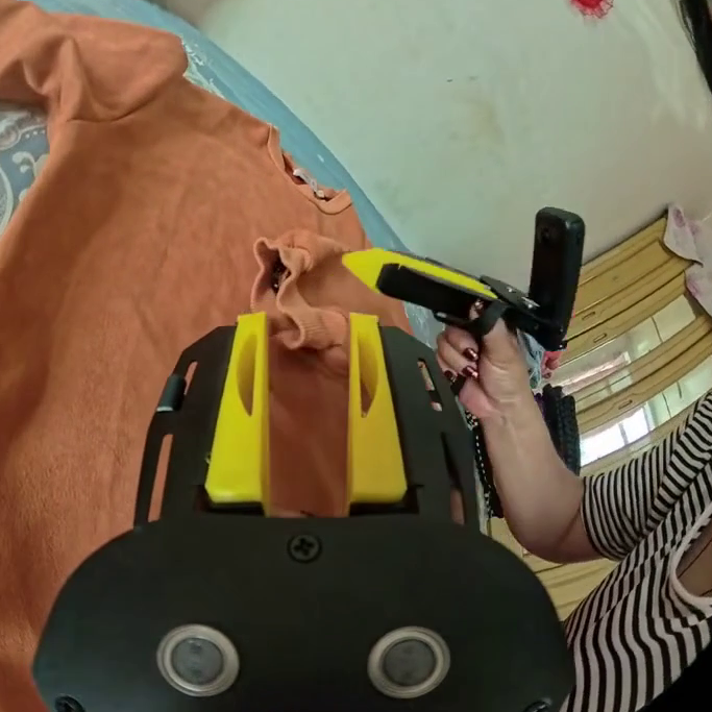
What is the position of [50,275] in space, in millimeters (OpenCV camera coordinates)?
(-218, -54, 129)

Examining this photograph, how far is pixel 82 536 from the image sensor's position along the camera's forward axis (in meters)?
0.109

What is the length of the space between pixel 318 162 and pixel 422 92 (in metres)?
0.613

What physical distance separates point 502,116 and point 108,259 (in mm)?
1627

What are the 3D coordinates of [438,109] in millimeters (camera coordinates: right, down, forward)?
(410, -1037, 979)

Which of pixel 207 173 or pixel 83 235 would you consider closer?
pixel 83 235

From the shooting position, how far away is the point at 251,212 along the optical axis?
40.8 centimetres

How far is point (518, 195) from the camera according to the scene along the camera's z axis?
4.785ft

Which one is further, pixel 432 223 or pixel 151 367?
pixel 432 223

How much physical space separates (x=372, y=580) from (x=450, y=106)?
4.939 feet

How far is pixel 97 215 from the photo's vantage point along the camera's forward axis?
0.175m

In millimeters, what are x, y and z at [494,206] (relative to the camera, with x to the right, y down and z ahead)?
(854, -844, 1517)

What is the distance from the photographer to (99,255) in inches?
6.93

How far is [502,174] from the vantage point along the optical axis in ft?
4.332

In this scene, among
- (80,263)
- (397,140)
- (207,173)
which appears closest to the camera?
(80,263)

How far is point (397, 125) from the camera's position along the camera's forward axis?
1.023m

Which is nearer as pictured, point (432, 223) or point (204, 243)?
point (204, 243)

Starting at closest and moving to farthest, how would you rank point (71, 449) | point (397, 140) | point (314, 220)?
point (71, 449), point (314, 220), point (397, 140)

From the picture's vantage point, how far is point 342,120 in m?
0.962

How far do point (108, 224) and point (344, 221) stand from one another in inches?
25.02

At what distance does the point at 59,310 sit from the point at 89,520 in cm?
15.0

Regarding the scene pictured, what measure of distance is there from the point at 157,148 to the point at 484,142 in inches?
58.08

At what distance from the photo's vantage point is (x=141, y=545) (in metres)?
0.042
